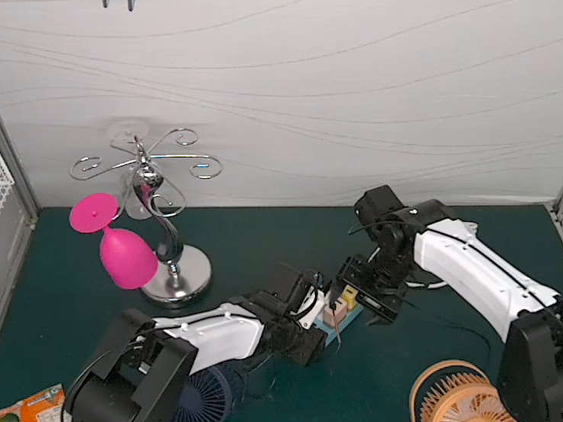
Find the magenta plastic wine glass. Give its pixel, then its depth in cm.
(128, 262), 93.5 cm
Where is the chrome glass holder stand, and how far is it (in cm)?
(182, 273), 111.9 cm
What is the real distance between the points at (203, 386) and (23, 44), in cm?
66.8
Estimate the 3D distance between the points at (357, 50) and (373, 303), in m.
0.46
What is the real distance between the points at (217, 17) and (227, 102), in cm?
18.7
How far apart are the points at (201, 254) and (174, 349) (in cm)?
59.8
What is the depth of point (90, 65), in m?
1.01
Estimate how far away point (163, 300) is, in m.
1.09
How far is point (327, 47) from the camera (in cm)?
99.7
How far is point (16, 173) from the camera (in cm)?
116.3
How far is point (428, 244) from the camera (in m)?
0.69
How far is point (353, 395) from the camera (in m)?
0.95
